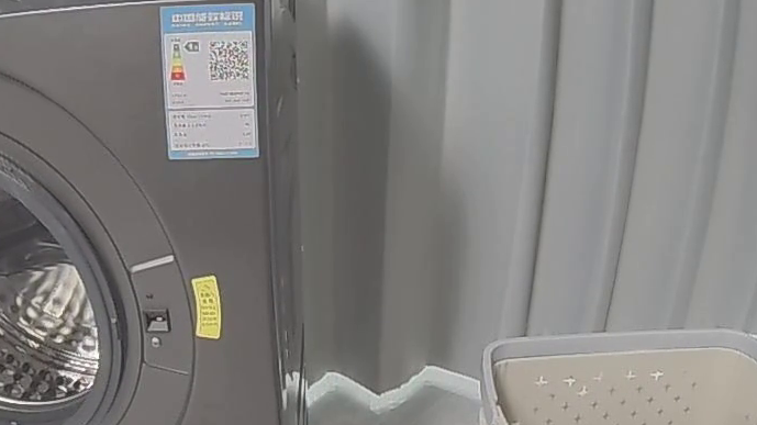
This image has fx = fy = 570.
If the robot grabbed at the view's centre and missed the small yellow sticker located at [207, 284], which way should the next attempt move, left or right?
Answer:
Left
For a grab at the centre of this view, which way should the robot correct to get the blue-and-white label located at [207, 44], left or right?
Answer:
Left
